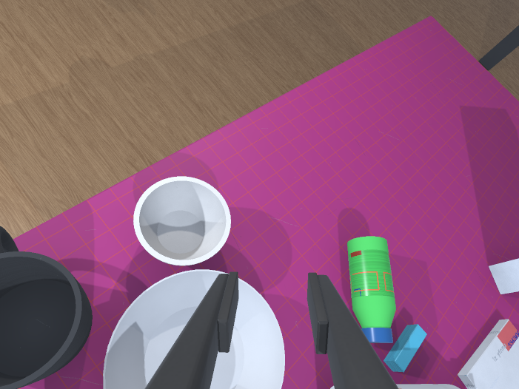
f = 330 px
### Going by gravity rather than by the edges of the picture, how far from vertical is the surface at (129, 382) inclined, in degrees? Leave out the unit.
41

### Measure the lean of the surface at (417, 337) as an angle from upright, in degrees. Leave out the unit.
90

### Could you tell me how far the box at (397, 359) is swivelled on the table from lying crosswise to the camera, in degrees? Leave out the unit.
43

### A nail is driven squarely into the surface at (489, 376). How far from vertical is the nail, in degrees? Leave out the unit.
0

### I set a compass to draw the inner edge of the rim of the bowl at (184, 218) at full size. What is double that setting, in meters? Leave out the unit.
0.077

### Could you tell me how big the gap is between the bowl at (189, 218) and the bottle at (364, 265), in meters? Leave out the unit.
0.142

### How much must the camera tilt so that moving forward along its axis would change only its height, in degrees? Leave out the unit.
30

